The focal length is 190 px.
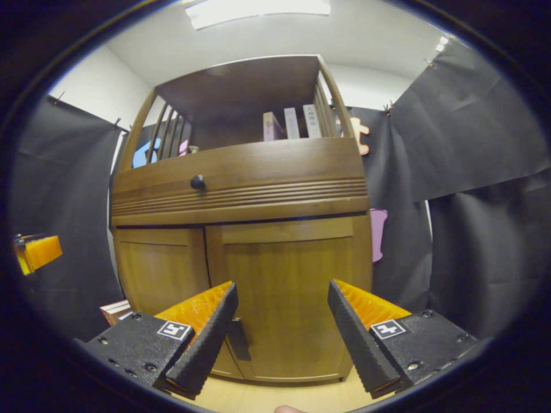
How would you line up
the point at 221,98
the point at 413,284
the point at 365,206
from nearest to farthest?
the point at 365,206, the point at 221,98, the point at 413,284

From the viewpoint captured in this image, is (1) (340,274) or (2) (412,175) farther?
(2) (412,175)

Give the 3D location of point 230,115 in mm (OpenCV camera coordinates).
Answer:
(-205, -465, 720)

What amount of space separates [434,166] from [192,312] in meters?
0.995

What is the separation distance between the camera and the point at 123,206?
0.291 meters

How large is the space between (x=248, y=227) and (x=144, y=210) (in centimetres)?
21.6

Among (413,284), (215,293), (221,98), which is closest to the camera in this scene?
(215,293)

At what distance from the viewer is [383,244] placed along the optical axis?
83.1cm

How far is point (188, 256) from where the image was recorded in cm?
28.1

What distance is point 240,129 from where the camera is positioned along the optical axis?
0.732m

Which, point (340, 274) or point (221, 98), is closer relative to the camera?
point (340, 274)

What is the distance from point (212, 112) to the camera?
0.680 meters

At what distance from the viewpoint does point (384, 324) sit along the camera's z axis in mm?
63

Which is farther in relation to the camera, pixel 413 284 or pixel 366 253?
pixel 413 284

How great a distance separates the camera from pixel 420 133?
66.8 centimetres

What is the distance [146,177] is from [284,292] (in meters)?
0.360

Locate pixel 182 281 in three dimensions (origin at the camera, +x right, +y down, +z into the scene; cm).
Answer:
(-16.9, 15.2, 27.4)

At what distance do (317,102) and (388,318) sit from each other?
708 mm

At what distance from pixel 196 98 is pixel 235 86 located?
0.173 m

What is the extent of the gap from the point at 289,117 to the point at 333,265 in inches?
21.59

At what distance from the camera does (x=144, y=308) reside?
0.276 meters

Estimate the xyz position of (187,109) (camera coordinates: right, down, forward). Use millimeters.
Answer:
(-384, -476, 627)

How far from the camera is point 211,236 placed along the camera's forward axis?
0.952ft
